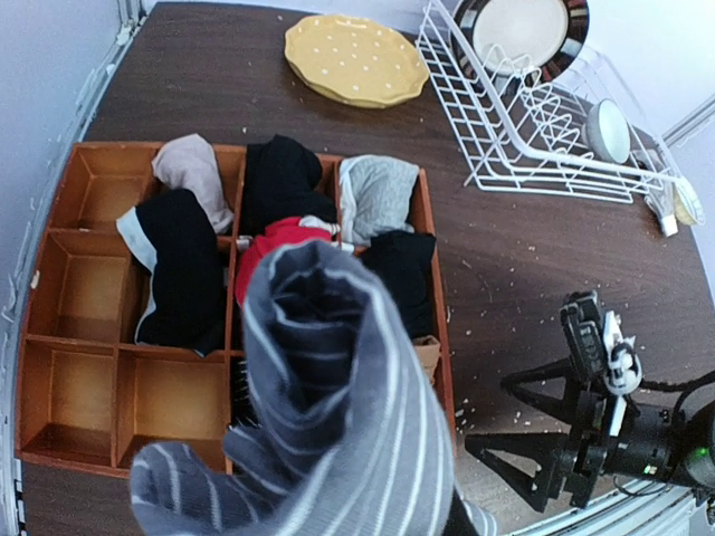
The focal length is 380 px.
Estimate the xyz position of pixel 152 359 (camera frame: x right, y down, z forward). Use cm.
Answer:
(-17.2, 6.4, 26.3)

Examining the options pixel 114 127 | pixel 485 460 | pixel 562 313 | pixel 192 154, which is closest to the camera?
pixel 562 313

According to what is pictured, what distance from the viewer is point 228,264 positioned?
0.904ft

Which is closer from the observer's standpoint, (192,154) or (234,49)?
(192,154)

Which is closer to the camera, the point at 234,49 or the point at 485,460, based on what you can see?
the point at 485,460

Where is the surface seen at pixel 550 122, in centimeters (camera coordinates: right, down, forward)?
(30.4, -26.1, 54.0)

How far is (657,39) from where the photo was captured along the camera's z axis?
47.7 centimetres

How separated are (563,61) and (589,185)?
206mm

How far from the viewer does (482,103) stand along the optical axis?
1.643 feet

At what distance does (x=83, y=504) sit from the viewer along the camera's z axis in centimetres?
20.6

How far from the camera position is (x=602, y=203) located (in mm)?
520

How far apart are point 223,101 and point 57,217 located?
0.734 feet

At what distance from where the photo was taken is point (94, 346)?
221 millimetres

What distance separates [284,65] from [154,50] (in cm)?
17.9

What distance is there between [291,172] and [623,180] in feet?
1.98

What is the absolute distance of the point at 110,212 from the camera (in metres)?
0.29

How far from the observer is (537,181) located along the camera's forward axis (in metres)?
0.48
